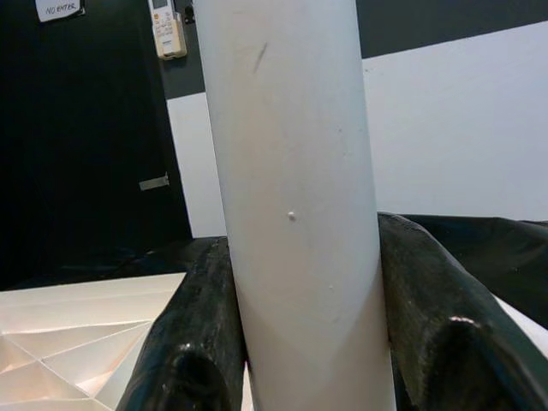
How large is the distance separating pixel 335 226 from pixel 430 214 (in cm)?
72.4

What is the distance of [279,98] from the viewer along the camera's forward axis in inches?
2.47

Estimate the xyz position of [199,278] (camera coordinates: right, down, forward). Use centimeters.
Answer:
(-1.5, 1.6, 7.2)

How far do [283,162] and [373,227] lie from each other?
0.024 m

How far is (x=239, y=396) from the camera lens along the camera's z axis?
2.67 inches

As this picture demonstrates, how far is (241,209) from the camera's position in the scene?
0.225ft

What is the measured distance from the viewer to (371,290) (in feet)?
0.234

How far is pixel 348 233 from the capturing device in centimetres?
6.8

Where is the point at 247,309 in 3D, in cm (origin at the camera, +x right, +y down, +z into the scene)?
(-0.6, 2.3, 7.3)

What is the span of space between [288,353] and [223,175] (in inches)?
1.52

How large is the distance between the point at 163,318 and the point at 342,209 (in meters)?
0.039

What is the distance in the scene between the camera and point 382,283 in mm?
75

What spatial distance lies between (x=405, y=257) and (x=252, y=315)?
3.4 cm

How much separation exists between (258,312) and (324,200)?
0.027 meters

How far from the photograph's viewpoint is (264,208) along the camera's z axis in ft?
0.217

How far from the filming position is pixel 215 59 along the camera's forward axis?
0.067m

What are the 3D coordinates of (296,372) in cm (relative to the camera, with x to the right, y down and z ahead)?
(0.4, 3.5, 7.1)

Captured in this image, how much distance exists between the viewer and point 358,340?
71 millimetres
